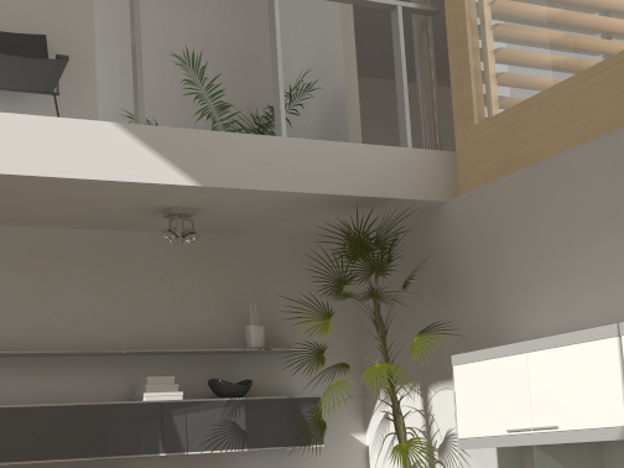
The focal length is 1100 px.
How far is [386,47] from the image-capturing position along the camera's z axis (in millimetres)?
11436

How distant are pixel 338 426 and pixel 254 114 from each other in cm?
266

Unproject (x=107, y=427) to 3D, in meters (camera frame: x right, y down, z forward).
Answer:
(-1.13, 1.07, 5.98)

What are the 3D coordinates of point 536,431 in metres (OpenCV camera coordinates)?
(1.01, 0.89, 4.90)

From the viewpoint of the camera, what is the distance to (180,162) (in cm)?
564

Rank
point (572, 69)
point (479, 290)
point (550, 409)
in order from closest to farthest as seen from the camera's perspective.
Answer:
point (550, 409) < point (572, 69) < point (479, 290)

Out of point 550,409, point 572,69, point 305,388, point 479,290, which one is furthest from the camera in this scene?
point 305,388

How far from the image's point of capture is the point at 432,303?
6.42 meters

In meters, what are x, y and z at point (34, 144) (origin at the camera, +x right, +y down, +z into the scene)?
(-1.33, -0.43, 5.31)

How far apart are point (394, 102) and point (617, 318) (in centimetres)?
757

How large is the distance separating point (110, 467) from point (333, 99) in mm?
3015

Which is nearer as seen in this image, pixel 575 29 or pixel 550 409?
pixel 550 409

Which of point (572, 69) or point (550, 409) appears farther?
point (572, 69)

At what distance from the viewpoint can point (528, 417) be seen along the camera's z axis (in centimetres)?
496

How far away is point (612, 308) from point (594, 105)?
1023mm

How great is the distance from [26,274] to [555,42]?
3.16 meters

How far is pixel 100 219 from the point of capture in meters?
6.27

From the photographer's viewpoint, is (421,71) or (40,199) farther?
(421,71)

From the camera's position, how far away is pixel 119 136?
552 cm

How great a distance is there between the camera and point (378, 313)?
20.1 ft

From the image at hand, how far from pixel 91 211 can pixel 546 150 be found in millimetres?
2462

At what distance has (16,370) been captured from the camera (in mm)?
6124

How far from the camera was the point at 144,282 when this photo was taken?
6.58m
